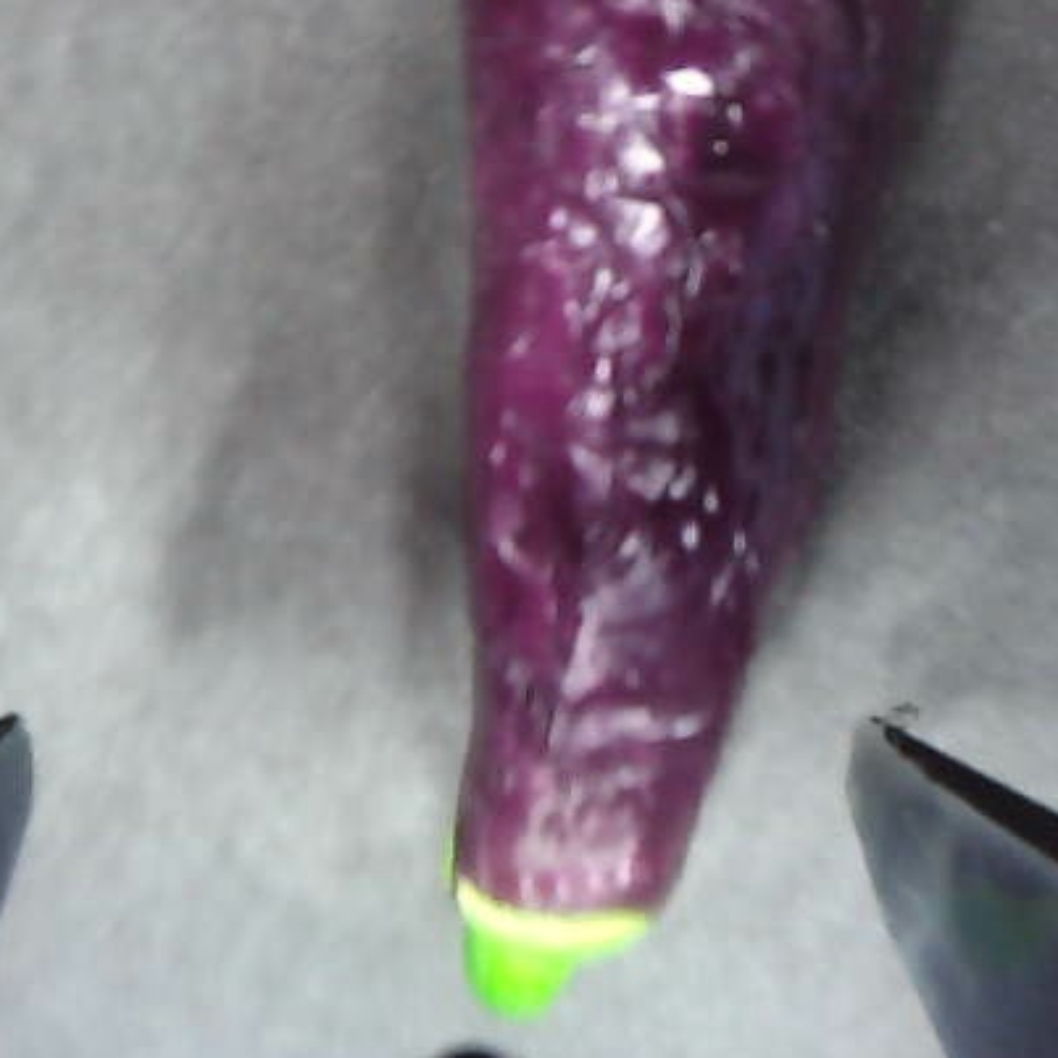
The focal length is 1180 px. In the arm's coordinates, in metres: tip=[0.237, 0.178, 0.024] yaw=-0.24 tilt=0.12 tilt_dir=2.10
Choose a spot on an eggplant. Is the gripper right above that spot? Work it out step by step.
Eggplant: pixel (682, 53)
Going straight down, the gripper lands at: (454, 746)
Offset right in the image ≈ 0.019 m
Offset up in the image ≈ 0.071 m
Image right, in the arm's axes = (cos(yaw), sin(yaw)) = (cos(-0.24), sin(-0.24)) = (0.971, -0.238)
Image up, in the arm's axes = (-sin(yaw), cos(yaw)) = (0.238, 0.971)
Move = offset right × image right + offset up × image up = 0.019 × (0.971, -0.238) + 0.071 × (0.238, 0.971) = (0.035, 0.064) m
New position = tip + move = (0.237, 0.178) + (0.035, 0.064) = (0.272, 0.242) m
Length of the move = √(0.035² + 0.064²) = 0.073 m
Lined up (within 0.02 m)? 0.073 ≥ 0.02, so no
